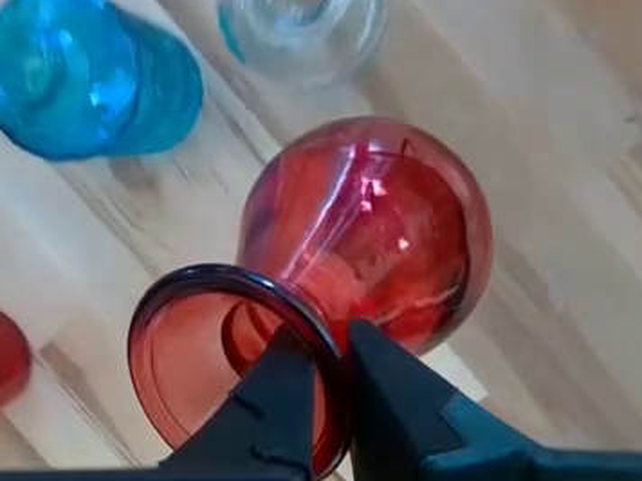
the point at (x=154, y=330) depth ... 11 centimetres
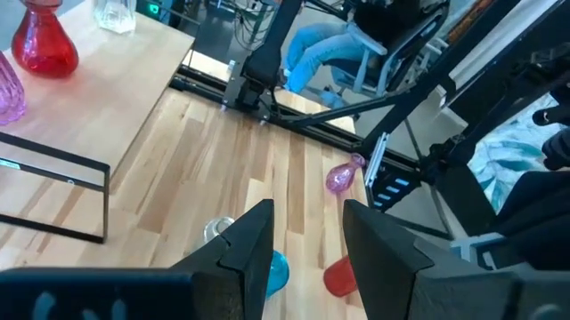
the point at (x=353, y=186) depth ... 76 centimetres
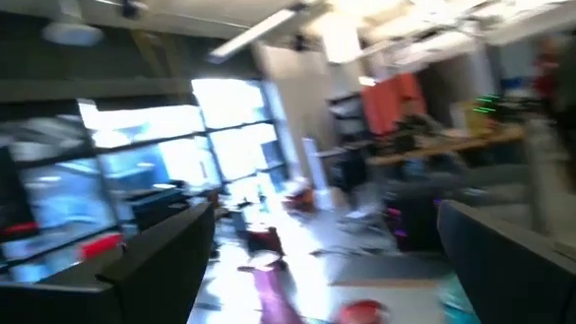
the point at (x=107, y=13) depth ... 363 centimetres
